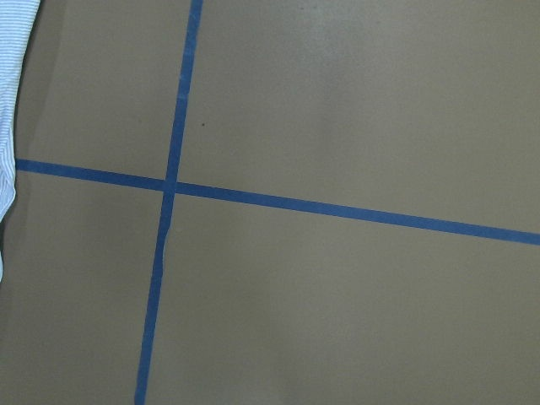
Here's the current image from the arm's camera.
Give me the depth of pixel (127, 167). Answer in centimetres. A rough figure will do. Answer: 34
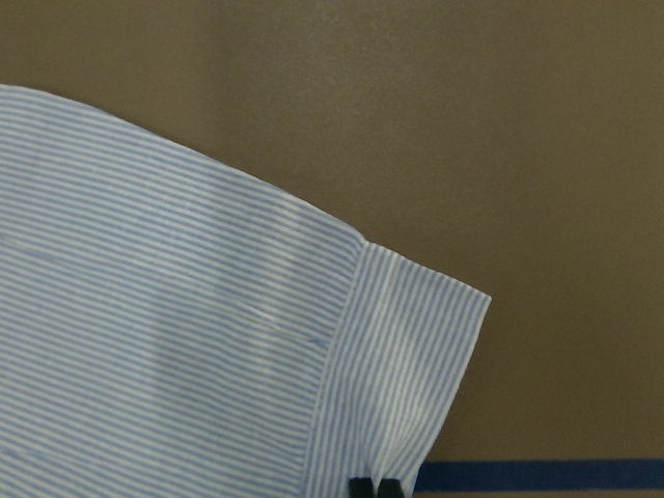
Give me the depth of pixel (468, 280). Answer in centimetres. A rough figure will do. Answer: 17
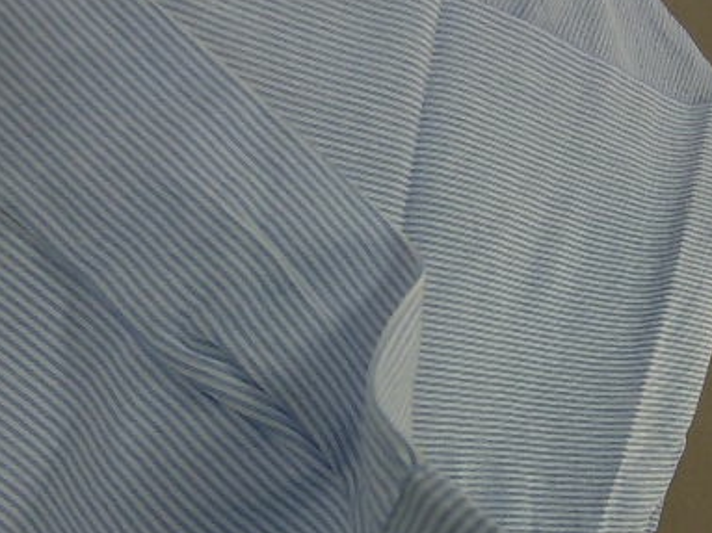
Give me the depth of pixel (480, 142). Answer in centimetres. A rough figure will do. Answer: 30
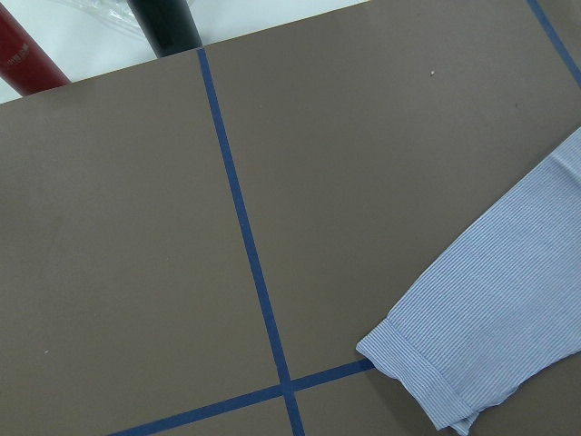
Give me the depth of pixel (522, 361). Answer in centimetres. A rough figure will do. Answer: 38
